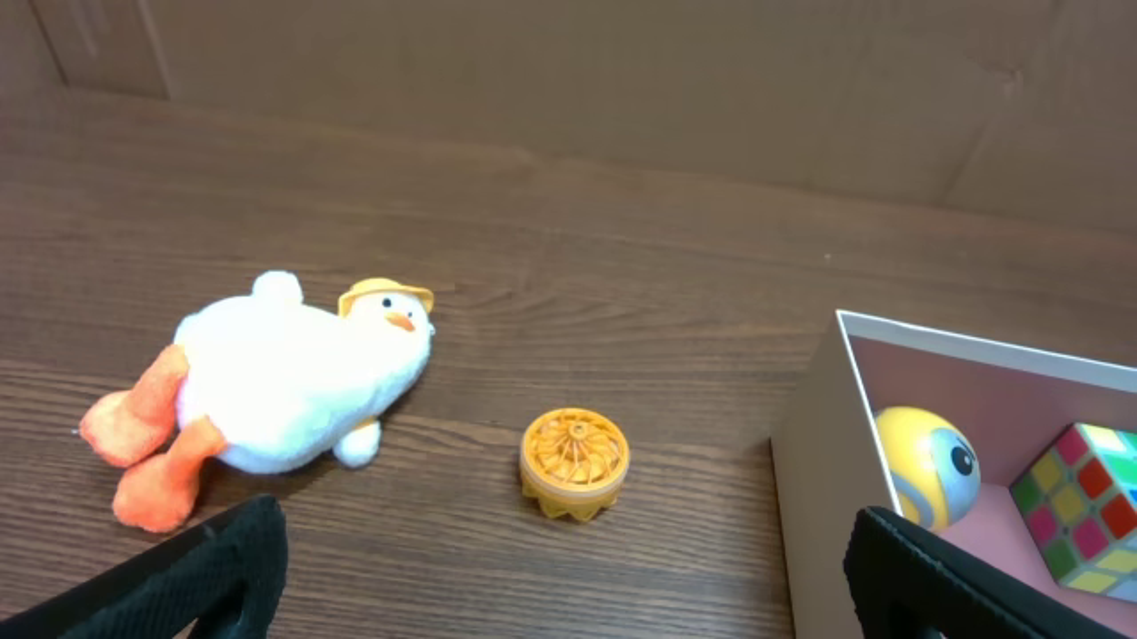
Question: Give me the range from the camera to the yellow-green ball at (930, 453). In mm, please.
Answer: 253mm.

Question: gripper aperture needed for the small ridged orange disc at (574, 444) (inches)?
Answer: 1.9in.

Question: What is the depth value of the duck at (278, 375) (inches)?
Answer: 9.3in.

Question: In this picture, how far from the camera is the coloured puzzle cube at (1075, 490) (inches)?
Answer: 10.6in.

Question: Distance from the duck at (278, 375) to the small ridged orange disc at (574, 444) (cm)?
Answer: 13.3cm.

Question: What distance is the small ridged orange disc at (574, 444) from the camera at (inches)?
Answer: 10.8in.

